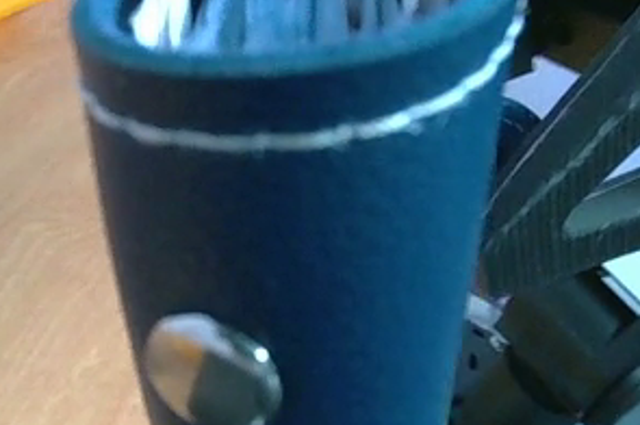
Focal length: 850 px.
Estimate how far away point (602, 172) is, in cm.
12.3
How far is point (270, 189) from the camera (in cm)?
4.1
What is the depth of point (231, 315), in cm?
4.5
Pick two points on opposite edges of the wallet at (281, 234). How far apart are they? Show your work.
True span ≈ 2.2 cm
Edges: (103, 200), (474, 271)
Apparent span = sqrt((474 - 103)^2 + (271 - 200)^2) = 378 px
